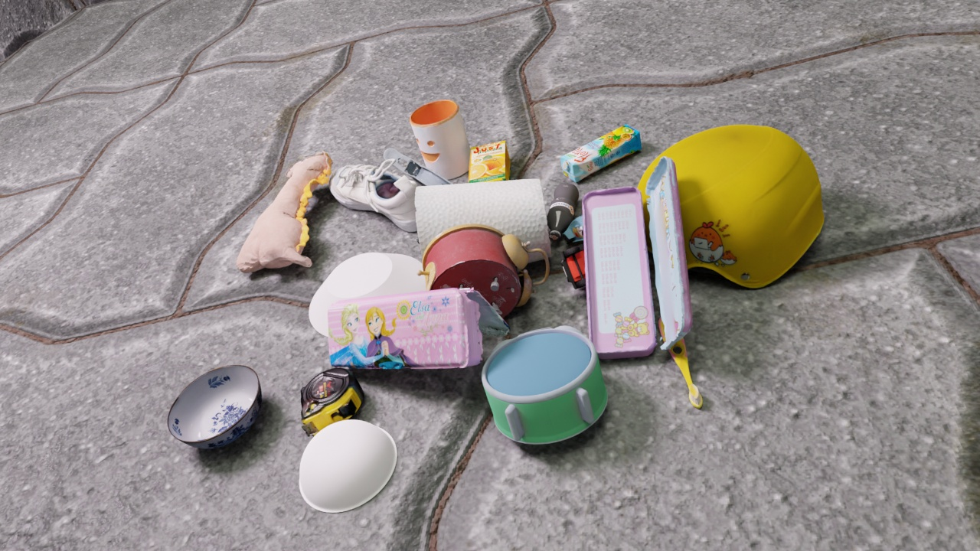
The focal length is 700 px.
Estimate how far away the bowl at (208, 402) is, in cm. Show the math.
Opposite edges: (170, 408), (260, 408)
Physical size ~ 10.7 cm
Size in pixels = 260 - 170 = 90 px
Depth = focal length * physical size / size in pixels = 700 * 10.7 / 90 = 83.2 cm
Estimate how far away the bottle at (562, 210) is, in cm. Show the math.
Opposite edges: (571, 181), (552, 241)
Physical size ~ 8.8 cm
Size in pixels = sqrt((571 - 552)**2 + (241 - 181)**2) = 63 px
Depth = focal length * physical size / size in pixels = 700 * 8.8 / 63 = 97.8 cm
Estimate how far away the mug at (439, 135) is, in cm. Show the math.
Opposite edges: (430, 102), (455, 178)
Physical size ~ 13.2 cm
Size in pixels = sqrt((455 - 430)**2 + (178 - 102)**2) = 80 px
Depth = focal length * physical size / size in pixels = 700 * 13.2 / 80 = 115.5 cm
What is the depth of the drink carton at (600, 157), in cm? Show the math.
Opposite edges: (563, 172), (639, 134)
Physical size ~ 13.1 cm
Size in pixels = sqrt((639 - 563)**2 + (172 - 134)**2) = 85 px
Depth = focal length * physical size / size in pixels = 700 * 13.1 / 85 = 107.9 cm
